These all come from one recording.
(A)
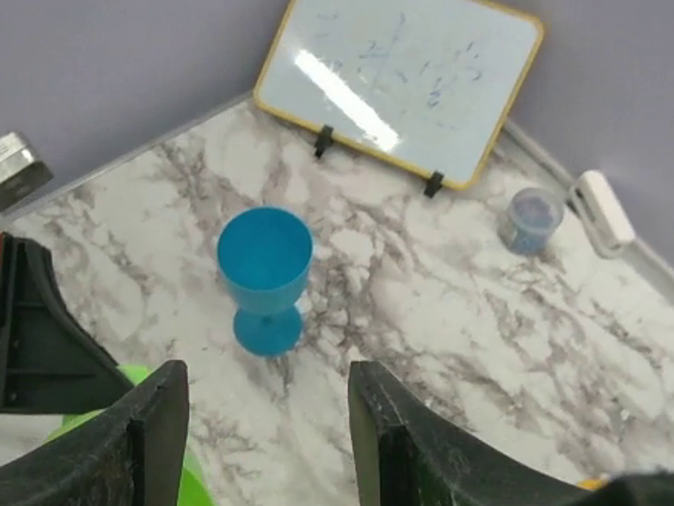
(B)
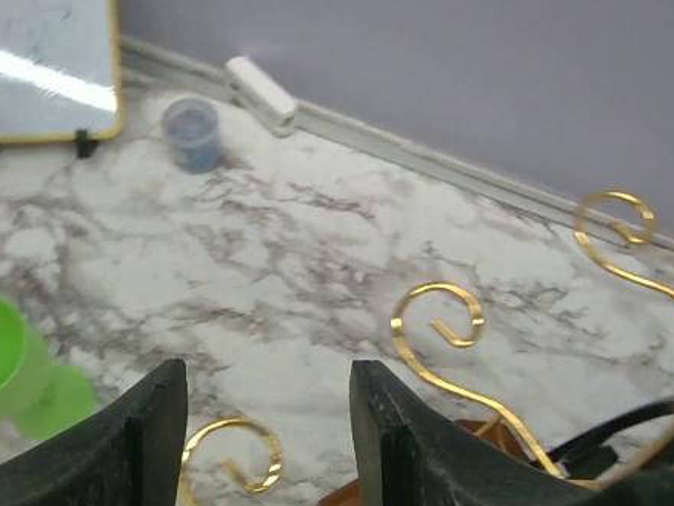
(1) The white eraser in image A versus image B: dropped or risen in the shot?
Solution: Dropped.
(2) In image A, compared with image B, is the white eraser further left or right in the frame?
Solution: Right.
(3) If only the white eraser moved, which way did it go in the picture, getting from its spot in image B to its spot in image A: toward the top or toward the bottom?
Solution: Toward the bottom.
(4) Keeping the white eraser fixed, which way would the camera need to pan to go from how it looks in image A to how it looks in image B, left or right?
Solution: Right.
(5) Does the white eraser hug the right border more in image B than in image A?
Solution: No.
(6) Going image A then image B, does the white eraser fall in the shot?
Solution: No.
